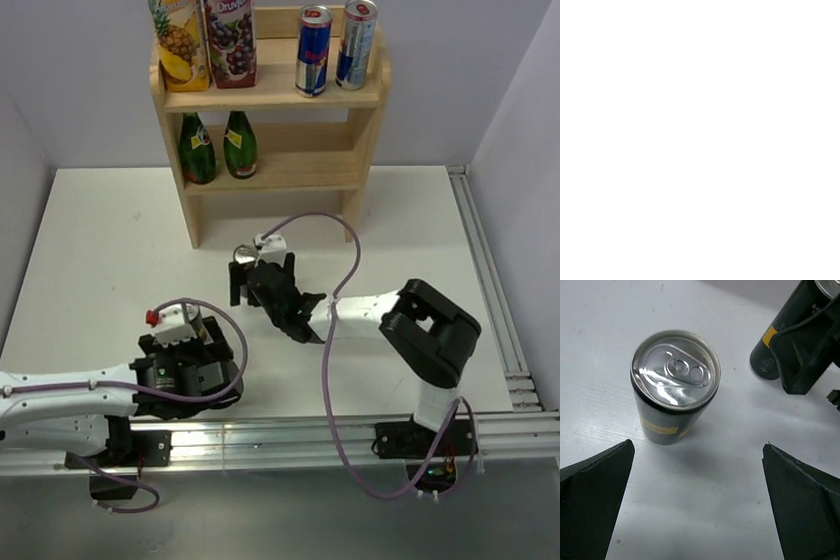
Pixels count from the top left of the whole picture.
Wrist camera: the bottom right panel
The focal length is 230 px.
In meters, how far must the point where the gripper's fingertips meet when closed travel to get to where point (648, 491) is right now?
0.13

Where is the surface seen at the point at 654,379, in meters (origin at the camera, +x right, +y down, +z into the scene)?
(-0.027, -0.024, 0.136)

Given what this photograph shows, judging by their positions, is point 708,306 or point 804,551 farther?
point 708,306

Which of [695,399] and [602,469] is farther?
[695,399]

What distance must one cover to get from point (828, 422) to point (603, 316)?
345 millimetres

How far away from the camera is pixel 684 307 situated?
333 mm

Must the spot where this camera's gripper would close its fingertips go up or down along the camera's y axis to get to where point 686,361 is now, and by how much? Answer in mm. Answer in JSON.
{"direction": "up", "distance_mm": 55}

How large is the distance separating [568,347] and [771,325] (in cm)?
24.7

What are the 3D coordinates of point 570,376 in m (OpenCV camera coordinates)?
(-0.155, -0.052, 0.274)

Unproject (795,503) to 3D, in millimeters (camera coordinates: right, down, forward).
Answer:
(40, 35, 95)

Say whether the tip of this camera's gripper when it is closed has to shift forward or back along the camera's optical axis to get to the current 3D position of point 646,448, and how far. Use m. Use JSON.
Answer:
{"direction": "forward", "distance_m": 0.118}

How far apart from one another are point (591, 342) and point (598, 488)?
0.801 feet

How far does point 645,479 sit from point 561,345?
0.19 m

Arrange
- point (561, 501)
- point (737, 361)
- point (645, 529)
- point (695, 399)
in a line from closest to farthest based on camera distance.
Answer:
point (561, 501)
point (695, 399)
point (645, 529)
point (737, 361)

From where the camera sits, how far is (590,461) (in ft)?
0.35

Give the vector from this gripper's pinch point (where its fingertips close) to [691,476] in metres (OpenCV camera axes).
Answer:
(-0.009, 0.047, 0.119)

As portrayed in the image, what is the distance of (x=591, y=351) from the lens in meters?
0.29

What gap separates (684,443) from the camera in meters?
0.28

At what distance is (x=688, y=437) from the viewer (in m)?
0.28

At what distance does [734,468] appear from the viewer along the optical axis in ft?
0.92

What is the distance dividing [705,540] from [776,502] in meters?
0.16

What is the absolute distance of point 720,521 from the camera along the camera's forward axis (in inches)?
10.25

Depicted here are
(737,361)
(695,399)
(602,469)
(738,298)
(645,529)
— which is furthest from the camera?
(738,298)

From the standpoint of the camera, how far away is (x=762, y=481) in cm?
28.3

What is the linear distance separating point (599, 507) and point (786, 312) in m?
0.24

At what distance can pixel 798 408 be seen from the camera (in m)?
0.32

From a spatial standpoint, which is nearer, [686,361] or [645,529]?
[686,361]
